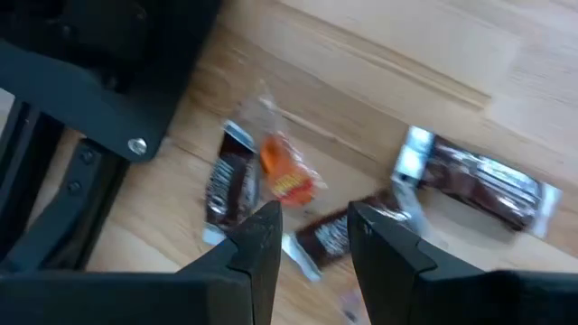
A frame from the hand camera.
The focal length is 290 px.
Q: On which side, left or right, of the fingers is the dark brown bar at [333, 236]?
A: From what I can see, right.
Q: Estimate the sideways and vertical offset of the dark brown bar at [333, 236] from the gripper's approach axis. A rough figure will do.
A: Shift 0.01m right and 0.04m down.
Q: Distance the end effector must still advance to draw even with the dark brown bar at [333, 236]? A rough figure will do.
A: About 0.04m.
